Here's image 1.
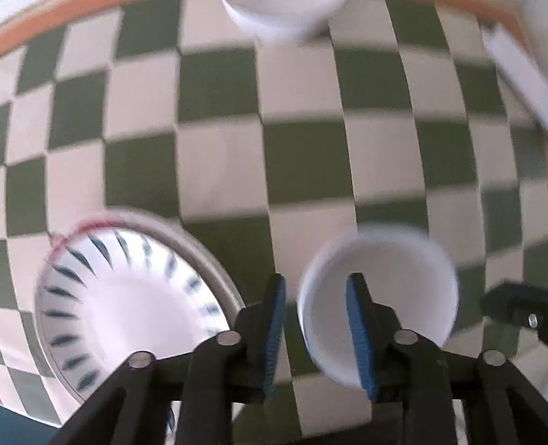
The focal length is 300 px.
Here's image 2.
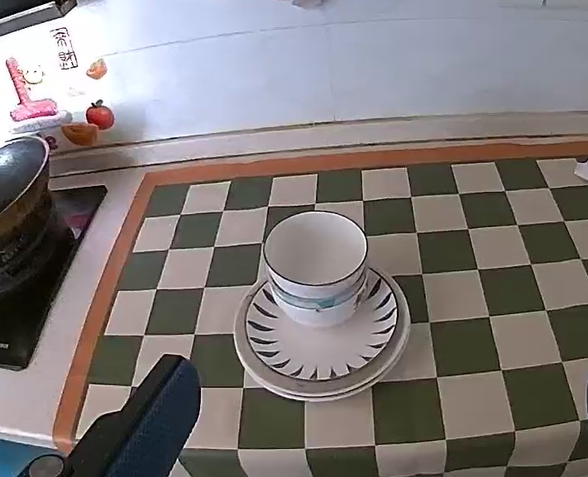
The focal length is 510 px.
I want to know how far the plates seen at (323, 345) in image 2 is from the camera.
0.59 m.
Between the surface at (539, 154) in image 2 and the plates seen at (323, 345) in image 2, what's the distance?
0.53 m.
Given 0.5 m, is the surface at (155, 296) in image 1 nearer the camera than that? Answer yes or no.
Yes.
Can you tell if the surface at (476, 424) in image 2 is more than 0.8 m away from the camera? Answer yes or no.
No.
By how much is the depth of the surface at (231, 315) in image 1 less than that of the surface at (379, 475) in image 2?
0.33 m.
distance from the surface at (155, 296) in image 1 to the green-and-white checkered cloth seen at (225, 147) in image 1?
0.14 m.
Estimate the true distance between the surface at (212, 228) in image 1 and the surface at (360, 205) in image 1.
0.13 m.
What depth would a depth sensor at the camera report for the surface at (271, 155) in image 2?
0.92 m.
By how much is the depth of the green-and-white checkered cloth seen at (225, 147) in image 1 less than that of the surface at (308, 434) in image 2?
0.29 m.
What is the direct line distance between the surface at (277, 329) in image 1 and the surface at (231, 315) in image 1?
0.11 m.
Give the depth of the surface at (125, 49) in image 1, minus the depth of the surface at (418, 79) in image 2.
-0.57 m.
